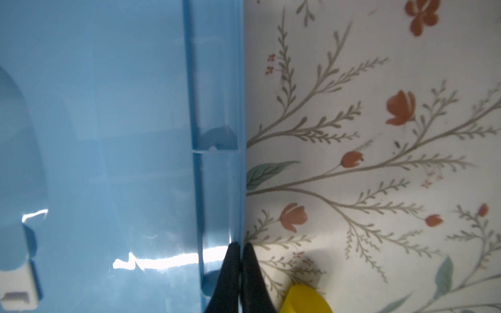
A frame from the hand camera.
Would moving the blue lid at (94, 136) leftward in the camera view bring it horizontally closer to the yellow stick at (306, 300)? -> No.
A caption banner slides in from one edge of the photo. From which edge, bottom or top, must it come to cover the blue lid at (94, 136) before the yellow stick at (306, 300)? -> Top.
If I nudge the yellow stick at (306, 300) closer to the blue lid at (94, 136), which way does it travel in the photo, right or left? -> Left.
